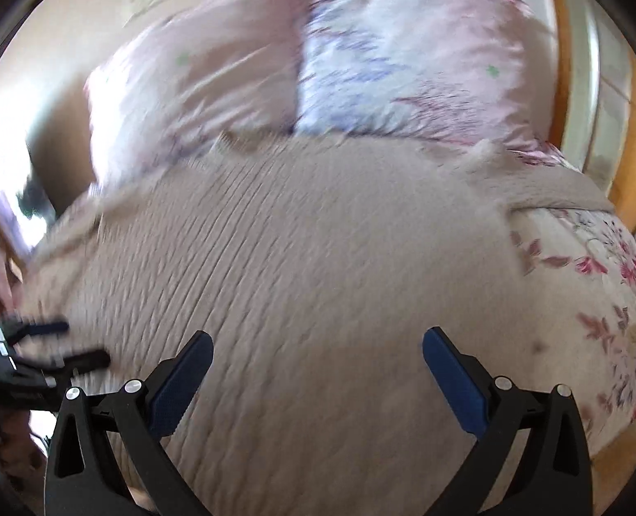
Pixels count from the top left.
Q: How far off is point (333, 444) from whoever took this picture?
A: ~94 mm.
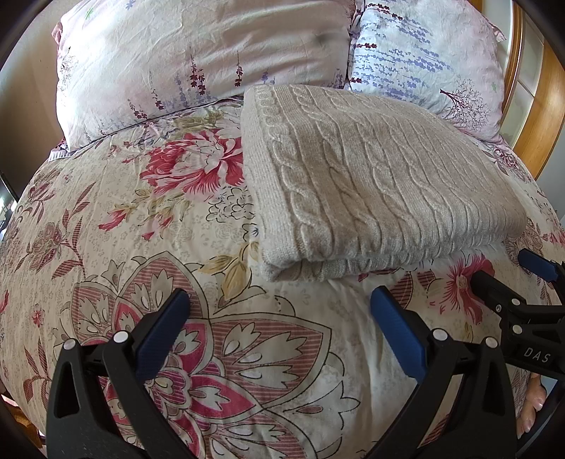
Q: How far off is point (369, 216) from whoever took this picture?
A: ~97 mm.
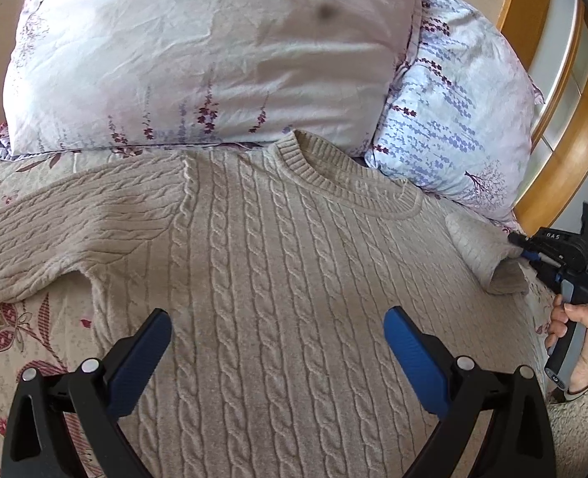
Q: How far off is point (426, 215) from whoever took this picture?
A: ~312 mm.
